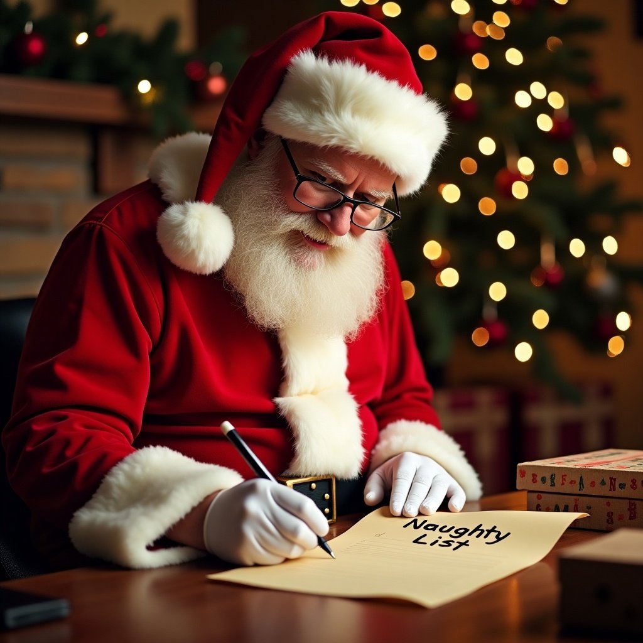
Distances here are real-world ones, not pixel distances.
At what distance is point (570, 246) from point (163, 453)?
2.50 m

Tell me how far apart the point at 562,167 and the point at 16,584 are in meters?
2.91

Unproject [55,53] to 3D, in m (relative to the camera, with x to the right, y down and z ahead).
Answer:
(-0.78, -0.79, 2.67)

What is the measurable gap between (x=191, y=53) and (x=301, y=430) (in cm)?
188

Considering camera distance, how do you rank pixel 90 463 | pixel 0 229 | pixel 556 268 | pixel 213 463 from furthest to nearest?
pixel 556 268 → pixel 0 229 → pixel 213 463 → pixel 90 463

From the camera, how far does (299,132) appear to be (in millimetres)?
1408

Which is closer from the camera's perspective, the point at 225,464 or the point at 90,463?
the point at 90,463

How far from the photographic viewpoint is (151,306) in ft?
4.54

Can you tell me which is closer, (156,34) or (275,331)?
(275,331)

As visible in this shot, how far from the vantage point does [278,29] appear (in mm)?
4793

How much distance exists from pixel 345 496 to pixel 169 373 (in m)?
0.35

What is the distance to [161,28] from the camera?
9.41 feet

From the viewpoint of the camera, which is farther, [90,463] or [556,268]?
[556,268]

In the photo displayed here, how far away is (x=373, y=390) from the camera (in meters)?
1.67

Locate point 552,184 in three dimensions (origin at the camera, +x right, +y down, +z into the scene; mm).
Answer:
(844, -502, 3332)

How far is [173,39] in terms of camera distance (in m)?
2.87

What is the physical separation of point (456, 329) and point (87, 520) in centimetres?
232

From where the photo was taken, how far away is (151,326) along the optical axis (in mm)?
1387

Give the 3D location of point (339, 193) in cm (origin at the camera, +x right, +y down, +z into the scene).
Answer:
(3, -20, 144)

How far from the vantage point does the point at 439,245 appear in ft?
10.5

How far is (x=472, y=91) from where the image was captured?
3252 millimetres

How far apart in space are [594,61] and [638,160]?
48cm

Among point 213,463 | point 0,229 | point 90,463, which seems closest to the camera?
point 90,463
